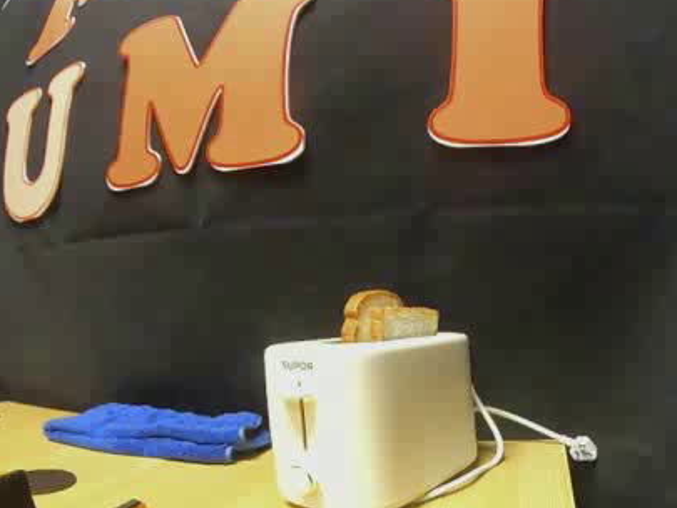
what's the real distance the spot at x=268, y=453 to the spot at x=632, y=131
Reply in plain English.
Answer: The real-world distance between the spot at x=268, y=453 and the spot at x=632, y=131 is approximately 61.6 cm.
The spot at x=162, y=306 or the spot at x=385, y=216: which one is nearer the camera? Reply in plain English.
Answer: Of the spot at x=162, y=306 and the spot at x=385, y=216, the lower depth value goes to the spot at x=385, y=216.
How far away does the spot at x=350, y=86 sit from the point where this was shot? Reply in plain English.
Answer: The depth of the spot at x=350, y=86 is 64.8 cm.
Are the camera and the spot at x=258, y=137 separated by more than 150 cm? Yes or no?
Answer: No
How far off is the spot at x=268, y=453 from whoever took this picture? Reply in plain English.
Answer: The z-distance from the camera to the spot at x=268, y=453 is 64.2 cm.
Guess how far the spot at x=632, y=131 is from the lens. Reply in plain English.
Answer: The estimated depth of the spot at x=632, y=131 from the camera is 51.3 cm.
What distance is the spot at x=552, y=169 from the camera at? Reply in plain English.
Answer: The spot at x=552, y=169 sits 55.0 cm from the camera.
